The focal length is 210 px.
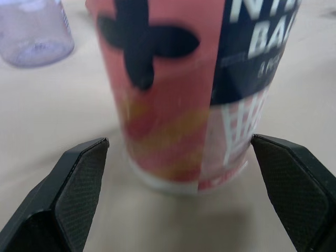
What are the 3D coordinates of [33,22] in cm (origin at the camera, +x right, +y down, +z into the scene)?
(-11.0, -8.4, 16.5)

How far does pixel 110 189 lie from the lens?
3.80 inches

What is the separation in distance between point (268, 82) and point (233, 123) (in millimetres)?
18

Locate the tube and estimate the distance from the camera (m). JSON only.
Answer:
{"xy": [178, 95], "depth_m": 0.061}

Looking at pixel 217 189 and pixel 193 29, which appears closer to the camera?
pixel 193 29

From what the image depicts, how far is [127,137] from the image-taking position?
8.9 cm

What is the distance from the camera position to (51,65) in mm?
192

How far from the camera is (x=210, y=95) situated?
0.200ft

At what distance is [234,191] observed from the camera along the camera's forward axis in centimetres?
9.6

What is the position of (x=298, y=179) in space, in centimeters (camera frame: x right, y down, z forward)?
(4.2, 1.7, 6.6)

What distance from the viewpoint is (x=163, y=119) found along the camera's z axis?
0.069m

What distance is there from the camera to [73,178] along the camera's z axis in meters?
0.064

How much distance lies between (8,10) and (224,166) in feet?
0.627

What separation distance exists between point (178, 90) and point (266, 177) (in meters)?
0.057

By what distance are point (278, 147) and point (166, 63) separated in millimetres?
55

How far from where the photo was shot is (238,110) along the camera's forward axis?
0.068 metres

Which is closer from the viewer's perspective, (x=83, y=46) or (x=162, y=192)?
(x=162, y=192)

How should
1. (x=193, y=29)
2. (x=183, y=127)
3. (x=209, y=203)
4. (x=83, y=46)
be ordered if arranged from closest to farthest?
(x=193, y=29), (x=183, y=127), (x=209, y=203), (x=83, y=46)
